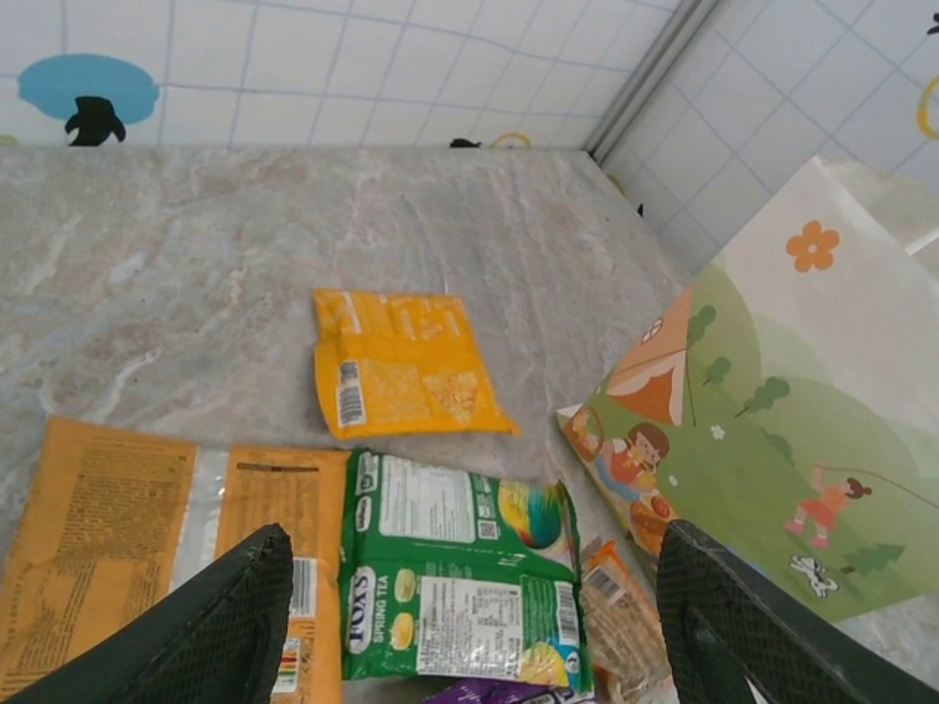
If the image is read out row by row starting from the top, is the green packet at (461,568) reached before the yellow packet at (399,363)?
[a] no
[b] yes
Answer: [a] no
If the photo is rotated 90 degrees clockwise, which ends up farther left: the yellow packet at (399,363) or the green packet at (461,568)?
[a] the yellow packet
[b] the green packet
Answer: [b] the green packet
